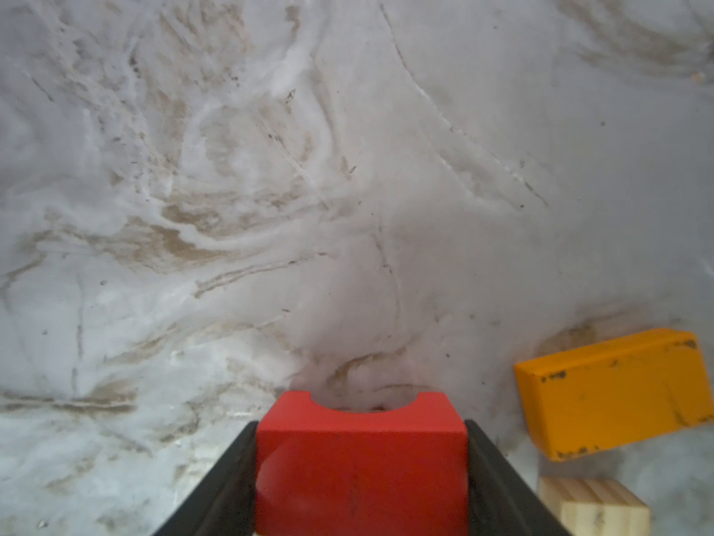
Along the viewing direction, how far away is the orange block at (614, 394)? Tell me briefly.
I'd say 0.101 metres.
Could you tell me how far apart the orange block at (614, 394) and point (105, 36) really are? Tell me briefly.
About 0.232 metres apart.
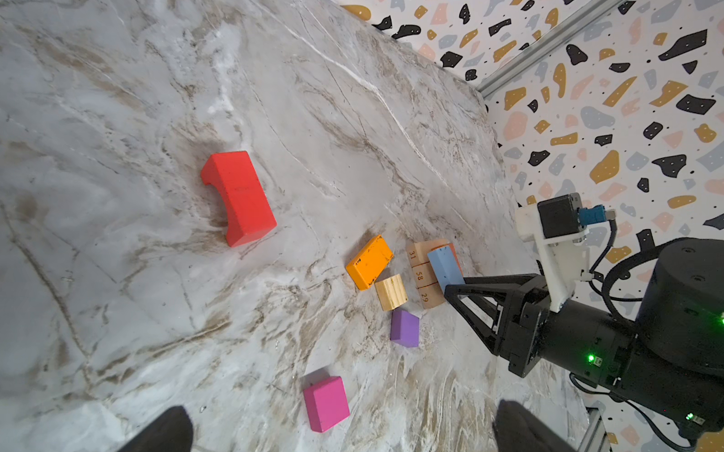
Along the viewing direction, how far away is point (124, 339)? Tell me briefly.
I'd say 0.177 metres.
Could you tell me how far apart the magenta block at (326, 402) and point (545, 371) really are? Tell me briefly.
About 0.491 metres apart.
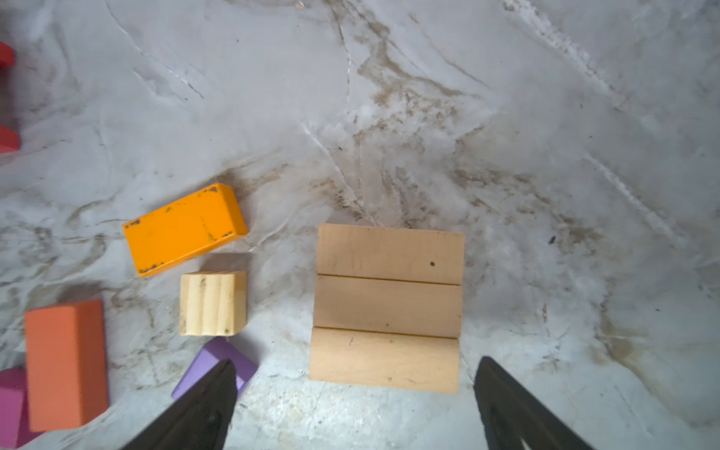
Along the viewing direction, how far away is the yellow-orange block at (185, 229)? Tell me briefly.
I'd say 0.136 metres.
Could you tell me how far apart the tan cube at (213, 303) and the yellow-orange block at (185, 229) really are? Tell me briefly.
About 0.040 metres apart.
